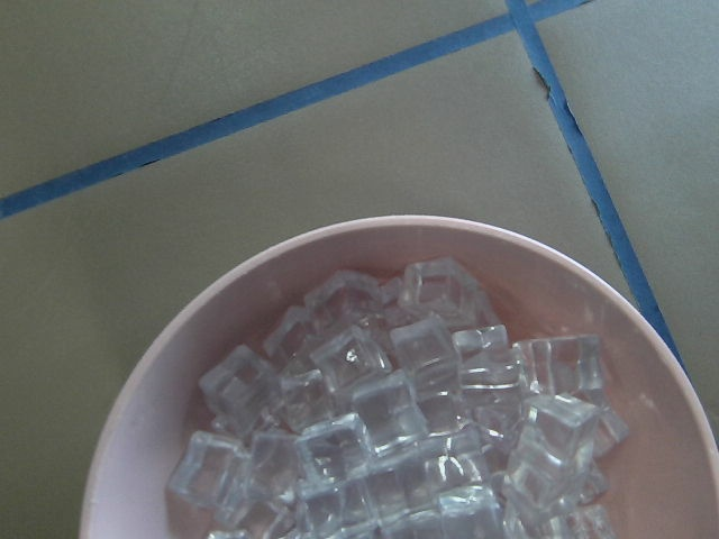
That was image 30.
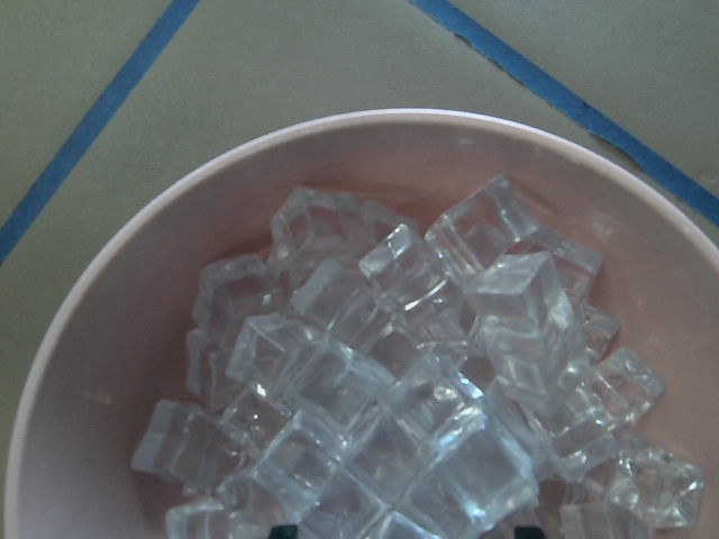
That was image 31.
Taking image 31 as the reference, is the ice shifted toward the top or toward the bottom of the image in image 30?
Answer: toward the bottom
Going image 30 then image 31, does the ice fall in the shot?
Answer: no
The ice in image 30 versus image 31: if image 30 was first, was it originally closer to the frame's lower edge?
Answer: yes
